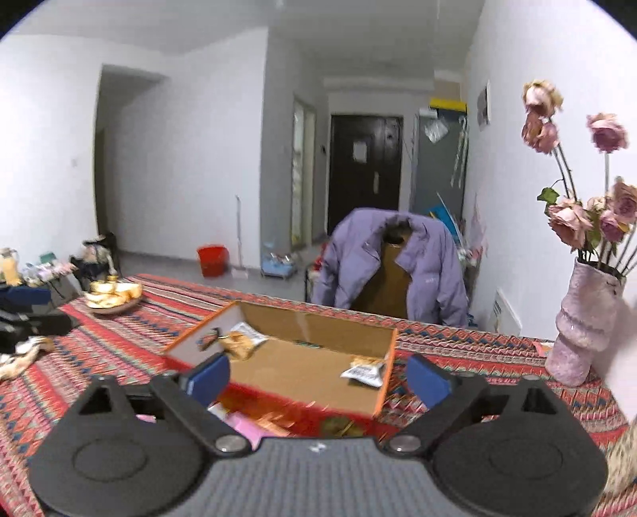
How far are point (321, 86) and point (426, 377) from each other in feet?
15.878

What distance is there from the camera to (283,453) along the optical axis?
5.3 centimetres

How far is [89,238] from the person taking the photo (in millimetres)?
2230

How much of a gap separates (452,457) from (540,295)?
110.6 cm

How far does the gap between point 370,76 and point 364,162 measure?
1.460 m

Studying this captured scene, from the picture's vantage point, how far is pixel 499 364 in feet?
1.650

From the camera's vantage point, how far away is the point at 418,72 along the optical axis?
3.172 m

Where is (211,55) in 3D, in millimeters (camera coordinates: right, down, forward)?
(-1202, -2570, 2361)

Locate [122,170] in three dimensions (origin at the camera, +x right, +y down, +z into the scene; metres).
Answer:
(-2.757, -1.630, 3.229)

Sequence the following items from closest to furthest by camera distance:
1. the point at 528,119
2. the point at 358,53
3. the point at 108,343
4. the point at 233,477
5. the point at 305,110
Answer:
the point at 233,477, the point at 528,119, the point at 108,343, the point at 358,53, the point at 305,110

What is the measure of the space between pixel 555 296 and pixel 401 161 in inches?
162.38

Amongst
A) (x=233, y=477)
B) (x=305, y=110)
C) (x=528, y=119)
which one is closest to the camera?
(x=233, y=477)

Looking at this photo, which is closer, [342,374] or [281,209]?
[342,374]

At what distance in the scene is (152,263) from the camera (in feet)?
10.996

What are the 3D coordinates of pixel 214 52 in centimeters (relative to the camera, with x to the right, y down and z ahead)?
(-116.2, -259.3, 233.8)

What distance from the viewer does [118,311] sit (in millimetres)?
630

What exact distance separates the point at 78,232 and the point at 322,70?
3914 millimetres

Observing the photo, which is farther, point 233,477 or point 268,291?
point 268,291

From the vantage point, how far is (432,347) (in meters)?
0.574

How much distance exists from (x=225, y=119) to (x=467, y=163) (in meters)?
2.485

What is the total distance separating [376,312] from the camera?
1316mm

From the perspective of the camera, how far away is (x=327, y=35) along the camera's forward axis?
244.3 centimetres

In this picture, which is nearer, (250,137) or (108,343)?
(108,343)
